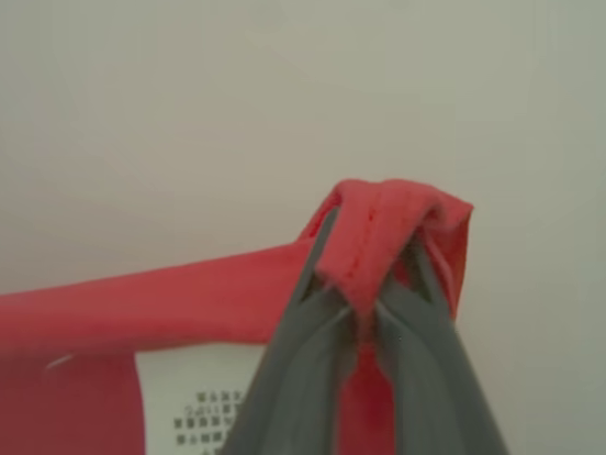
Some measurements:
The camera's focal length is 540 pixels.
Seen from the camera, point <515, 104> lies at a depth of 241 mm.
Seen from the camera, point <496, 159> lies at a depth of 253 mm.
Seen from the camera, point <463, 54> lies at a depth of 236 mm.
